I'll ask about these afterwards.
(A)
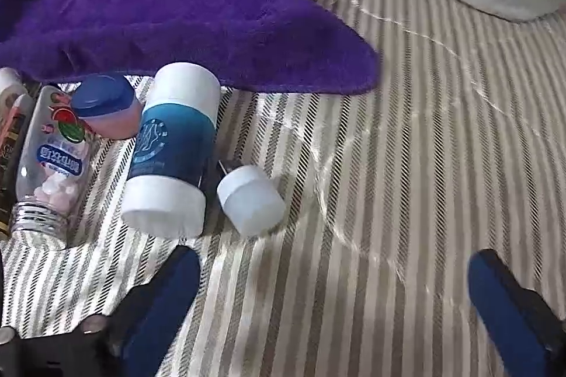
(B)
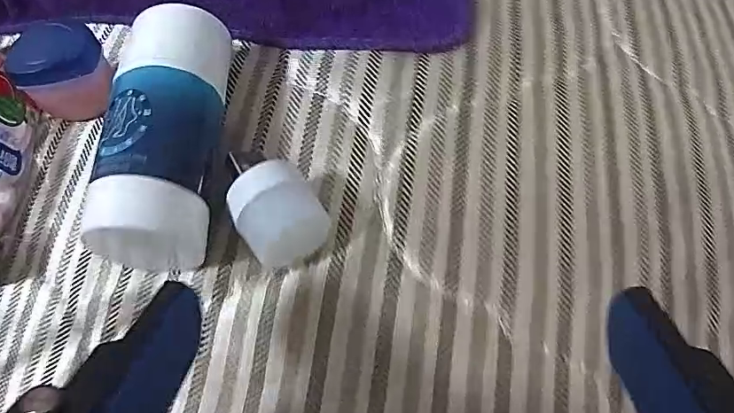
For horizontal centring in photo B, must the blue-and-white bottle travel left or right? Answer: right
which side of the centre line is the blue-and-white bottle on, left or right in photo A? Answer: left
